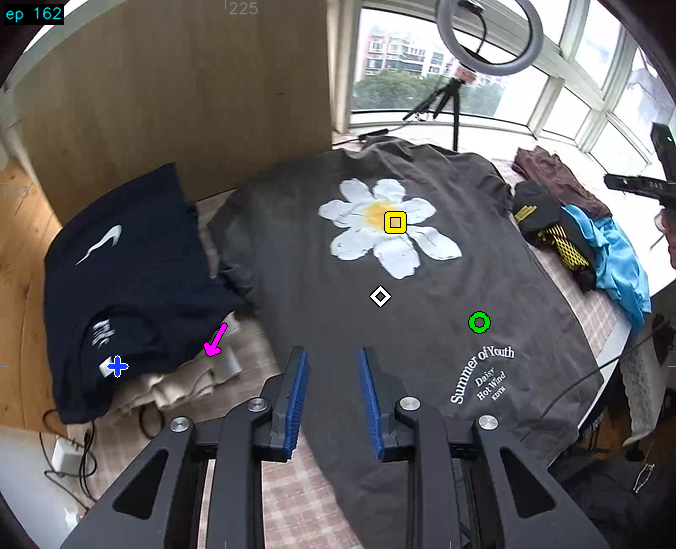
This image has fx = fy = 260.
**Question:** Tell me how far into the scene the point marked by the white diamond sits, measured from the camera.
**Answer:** 32 centimeters

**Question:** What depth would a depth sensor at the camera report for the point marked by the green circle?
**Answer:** 31 centimeters

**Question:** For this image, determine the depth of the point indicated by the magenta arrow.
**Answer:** 24 centimeters

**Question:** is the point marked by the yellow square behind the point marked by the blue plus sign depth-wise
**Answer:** Yes

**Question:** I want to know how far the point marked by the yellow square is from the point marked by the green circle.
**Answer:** 19 centimeters

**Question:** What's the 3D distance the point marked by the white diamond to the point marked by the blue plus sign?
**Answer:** 31 centimeters

